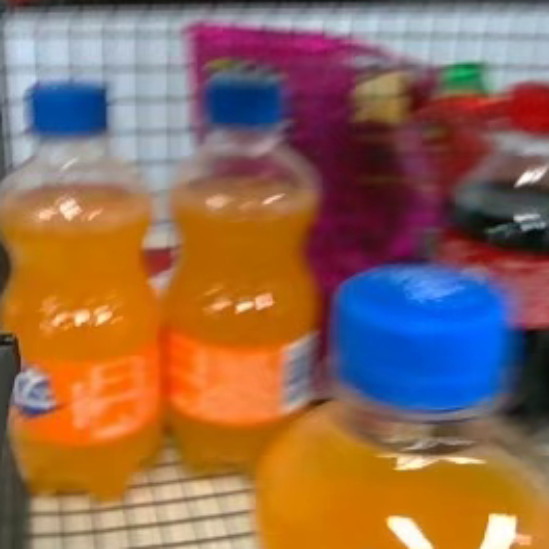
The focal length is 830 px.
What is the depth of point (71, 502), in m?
0.34
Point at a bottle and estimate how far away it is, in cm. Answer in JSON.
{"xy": [71, 211], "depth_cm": 29.9}
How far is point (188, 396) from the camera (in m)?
0.34
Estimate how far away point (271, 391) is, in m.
0.34
